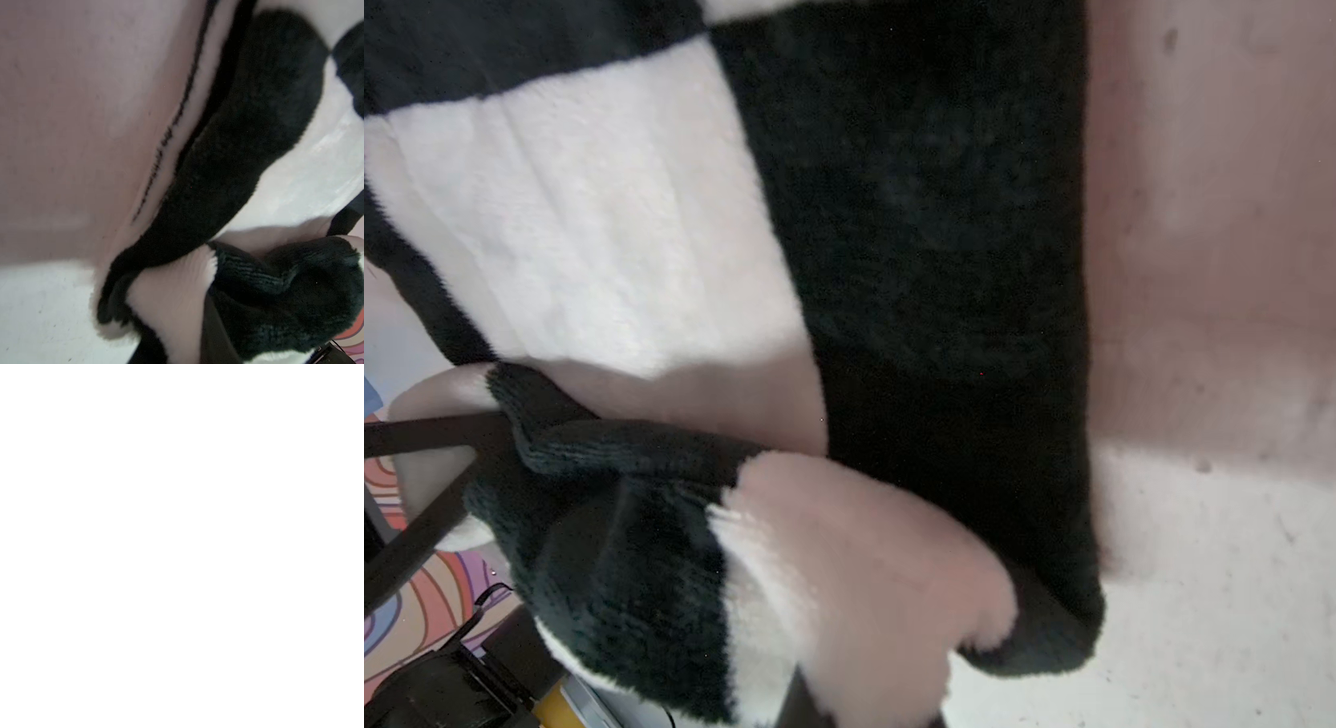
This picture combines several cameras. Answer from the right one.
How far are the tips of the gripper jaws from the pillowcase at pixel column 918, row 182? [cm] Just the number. 8
